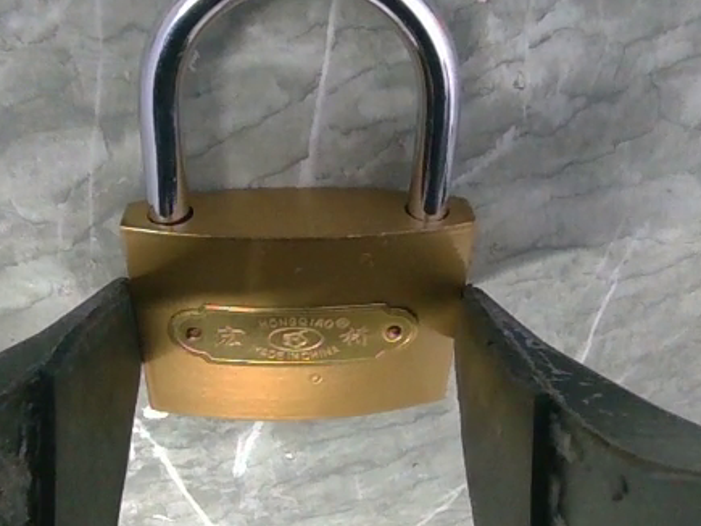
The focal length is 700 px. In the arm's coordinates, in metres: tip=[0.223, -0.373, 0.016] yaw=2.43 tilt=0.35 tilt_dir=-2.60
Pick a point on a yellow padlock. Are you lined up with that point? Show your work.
Yellow padlock: at (294, 281)
Where the gripper would land: (305, 295)
Error right in the image ≈ -0.003 m
Error up in the image ≈ 0.012 m
Image right, in the arm's axes = (cos(yaw), sin(yaw)) = (cos(2.43), sin(2.43)) = (-0.757, 0.653)
Image up, in the arm's axes = (-sin(yaw), cos(yaw)) = (-0.653, -0.757)
Move = error right * image right + error up * image up = -0.003 * (-0.757, 0.653) + 0.012 * (-0.653, -0.757) = (-0.006, -0.011) m
Target = tip + move = (0.223, -0.373) + (-0.006, -0.011) = (0.217, -0.384) m
Distance to move = sqrt((-0.006)^2 + (-0.011)^2) = 0.013 m
Lined up (within 0.02 m)? 0.013 < 0.02, so yes
